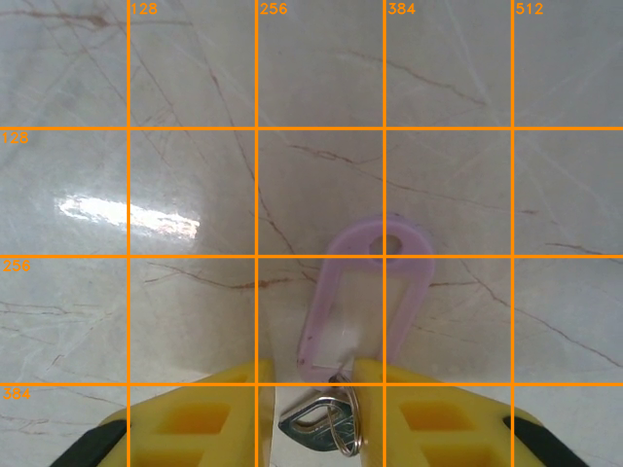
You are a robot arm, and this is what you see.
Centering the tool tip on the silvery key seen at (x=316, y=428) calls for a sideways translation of 0.1 cm to the right.
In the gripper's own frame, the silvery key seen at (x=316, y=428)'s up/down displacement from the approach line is 2.0 cm down.
